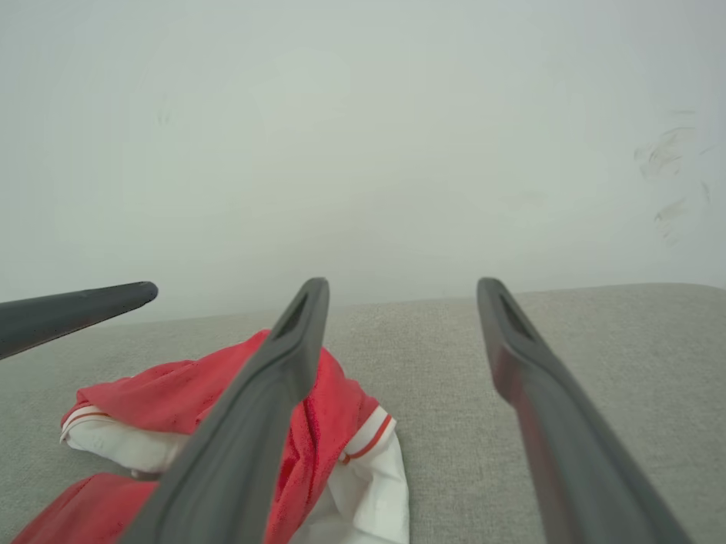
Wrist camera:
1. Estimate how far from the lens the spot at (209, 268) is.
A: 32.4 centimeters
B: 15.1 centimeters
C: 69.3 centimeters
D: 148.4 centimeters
C
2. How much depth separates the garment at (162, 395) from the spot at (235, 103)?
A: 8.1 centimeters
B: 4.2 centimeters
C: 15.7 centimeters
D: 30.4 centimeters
D
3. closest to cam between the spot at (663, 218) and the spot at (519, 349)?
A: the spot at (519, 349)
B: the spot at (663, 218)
A
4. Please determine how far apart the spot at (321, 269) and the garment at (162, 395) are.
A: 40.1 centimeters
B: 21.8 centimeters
A
